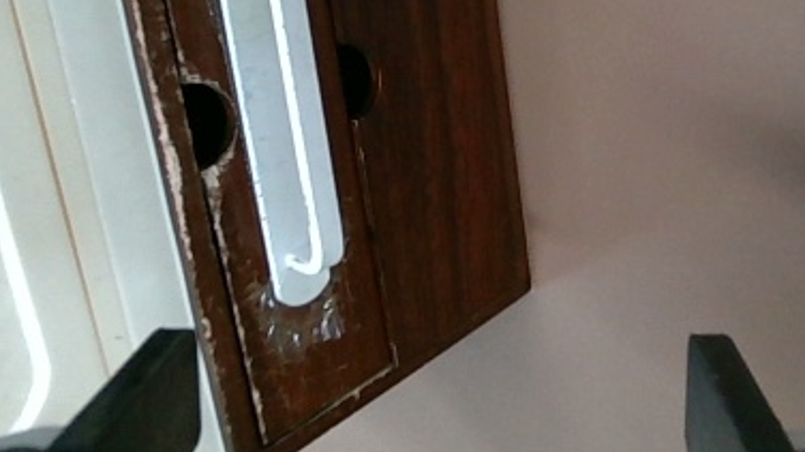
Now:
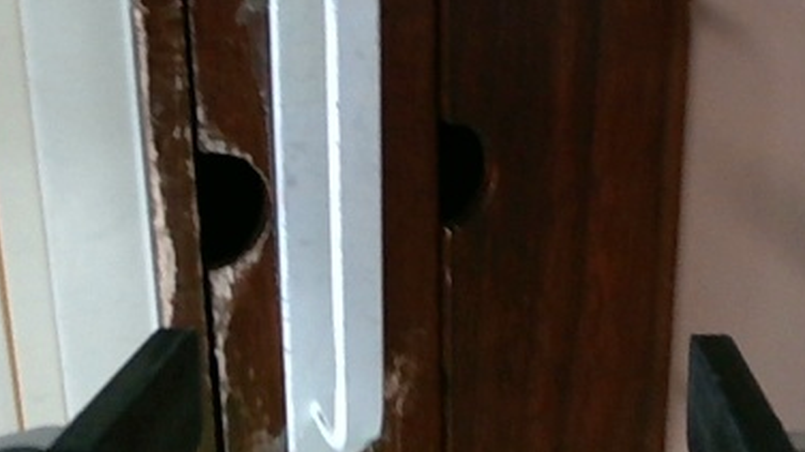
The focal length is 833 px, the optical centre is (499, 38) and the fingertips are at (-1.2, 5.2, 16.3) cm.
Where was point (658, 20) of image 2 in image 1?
out of view
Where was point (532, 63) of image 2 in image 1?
out of view
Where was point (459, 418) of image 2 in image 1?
[385, 260]
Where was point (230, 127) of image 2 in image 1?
[201, 63]
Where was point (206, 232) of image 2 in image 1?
[195, 141]
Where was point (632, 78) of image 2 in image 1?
out of view
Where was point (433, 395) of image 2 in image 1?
[364, 245]
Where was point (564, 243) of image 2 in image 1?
[434, 122]
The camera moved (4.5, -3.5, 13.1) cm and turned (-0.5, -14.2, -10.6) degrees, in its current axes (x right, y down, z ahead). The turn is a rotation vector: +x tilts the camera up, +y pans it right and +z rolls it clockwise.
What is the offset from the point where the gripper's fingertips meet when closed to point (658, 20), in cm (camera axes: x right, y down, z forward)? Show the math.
Same point in image 1: out of view, so can't triangulate
Depth by eye ≈ 33.3 cm
Right of the camera = (x − centre x) × depth ÷ focal length = (658 − 499) × 33.3 ÷ 833 = 6.4 cm
Down from the camera = (y − centre y) × depth ÷ focal length = (20 − 38) × 33.3 ÷ 833 = -0.7 cm
From the fingertips = (right, down, depth) − fingertips = (6.4, -0.7, 33.3) − (-1.2, 5.2, 16.3) = (7.6, -5.9, 17.0) cm
Between the fingers? no
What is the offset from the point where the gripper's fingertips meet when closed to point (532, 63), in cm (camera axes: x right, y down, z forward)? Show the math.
Same point in image 1: out of view, so can't triangulate
Depth by eye ≈ 30.5 cm
Right of the camera = (x − centre x) × depth ÷ focal length = (532 − 499) × 30.5 ÷ 833 = 1.2 cm
Down from the camera = (y − centre y) × depth ÷ focal length = (63 − 38) × 30.5 ÷ 833 = 0.9 cm
From the fingertips = (right, down, depth) − fingertips = (1.2, 0.9, 30.5) − (-1.2, 5.2, 16.3) = (2.4, -4.3, 14.2) cm
Between the fingers? no
